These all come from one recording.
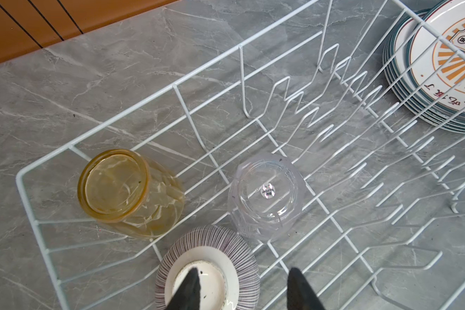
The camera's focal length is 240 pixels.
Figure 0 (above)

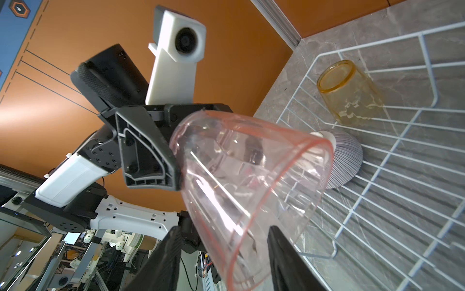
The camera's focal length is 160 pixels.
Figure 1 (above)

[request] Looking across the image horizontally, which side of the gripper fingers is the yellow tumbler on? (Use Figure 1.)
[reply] Right
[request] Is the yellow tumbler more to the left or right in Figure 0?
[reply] Left
